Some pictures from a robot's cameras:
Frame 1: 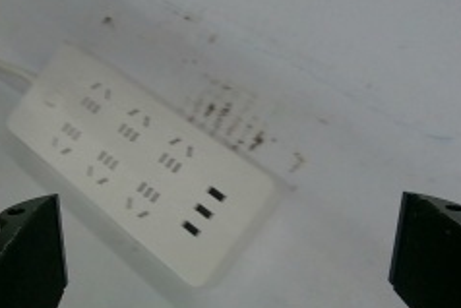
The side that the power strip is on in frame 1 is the left.
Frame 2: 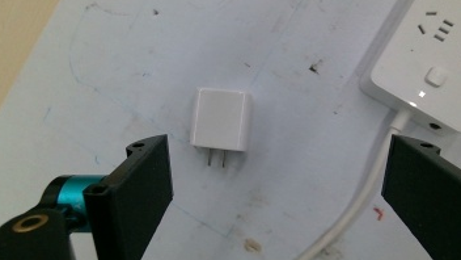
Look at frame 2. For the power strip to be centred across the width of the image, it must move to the left.
